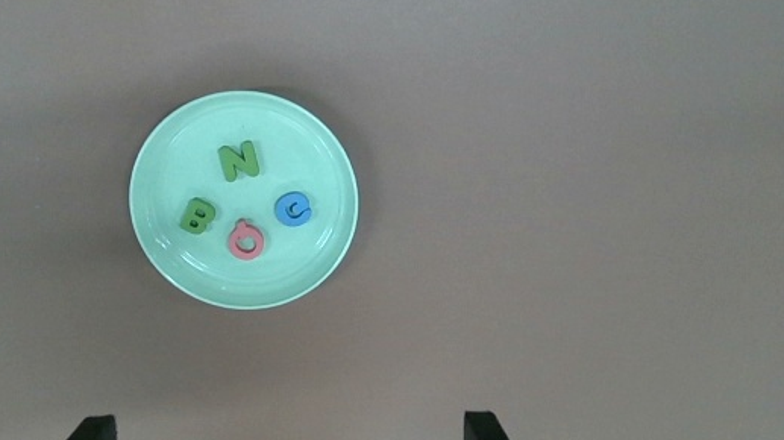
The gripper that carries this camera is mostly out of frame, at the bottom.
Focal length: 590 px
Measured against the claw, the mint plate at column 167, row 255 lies left.
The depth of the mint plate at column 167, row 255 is 0.530 m.
